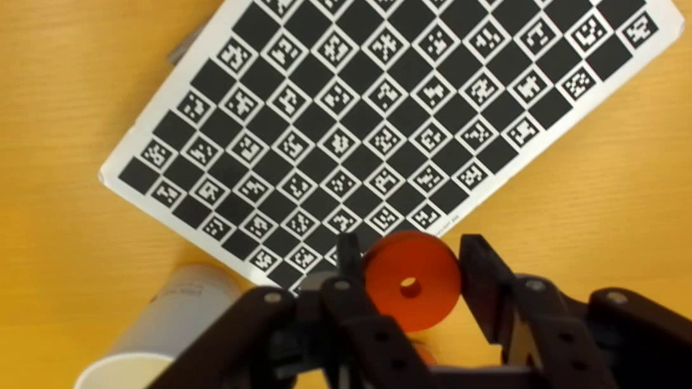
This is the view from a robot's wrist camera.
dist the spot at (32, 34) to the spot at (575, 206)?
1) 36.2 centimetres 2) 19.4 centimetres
1
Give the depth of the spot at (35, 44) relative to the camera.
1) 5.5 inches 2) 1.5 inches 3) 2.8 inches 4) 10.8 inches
4
